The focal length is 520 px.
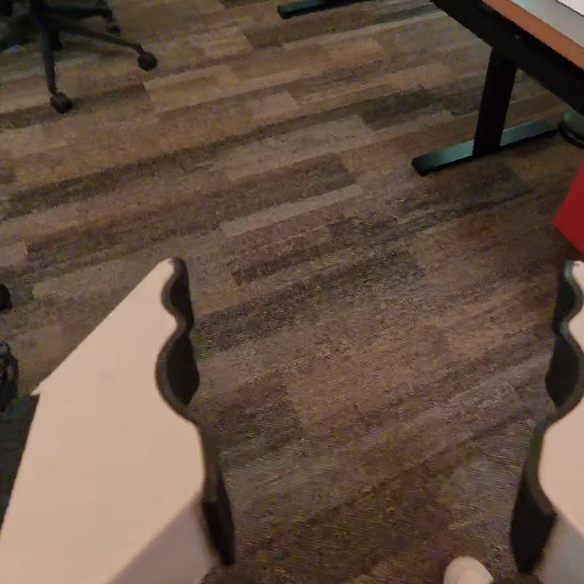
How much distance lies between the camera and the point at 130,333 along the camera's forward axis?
10.8 centimetres

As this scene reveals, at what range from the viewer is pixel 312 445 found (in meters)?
1.173

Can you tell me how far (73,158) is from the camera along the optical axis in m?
1.967

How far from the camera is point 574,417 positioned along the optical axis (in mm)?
77

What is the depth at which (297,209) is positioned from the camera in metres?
1.689

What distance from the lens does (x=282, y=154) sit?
1.884 meters

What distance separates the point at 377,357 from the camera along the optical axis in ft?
4.270

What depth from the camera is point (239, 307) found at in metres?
1.458
